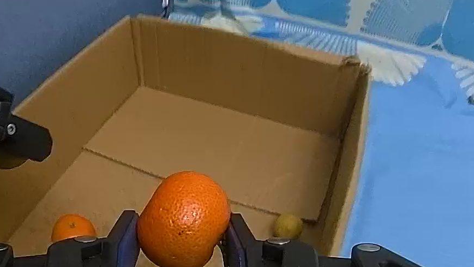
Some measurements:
The width across the large orange @ (x=185, y=218) works out to 25 millimeters.
